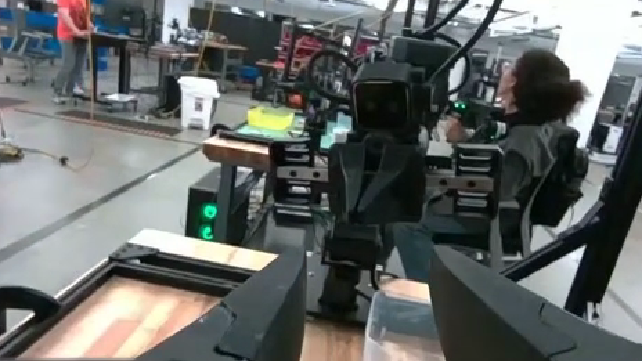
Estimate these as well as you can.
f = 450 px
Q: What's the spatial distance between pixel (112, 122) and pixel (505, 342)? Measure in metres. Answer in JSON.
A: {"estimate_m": 5.84}
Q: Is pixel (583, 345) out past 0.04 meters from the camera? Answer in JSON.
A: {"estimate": true}
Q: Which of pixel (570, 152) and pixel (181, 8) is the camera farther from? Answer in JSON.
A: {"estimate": "pixel (181, 8)"}
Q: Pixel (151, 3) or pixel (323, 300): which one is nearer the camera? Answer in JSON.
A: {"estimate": "pixel (323, 300)"}
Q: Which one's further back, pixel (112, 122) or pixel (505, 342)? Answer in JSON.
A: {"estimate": "pixel (112, 122)"}
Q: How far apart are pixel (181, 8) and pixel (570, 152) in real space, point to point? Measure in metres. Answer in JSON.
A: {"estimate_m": 4.86}
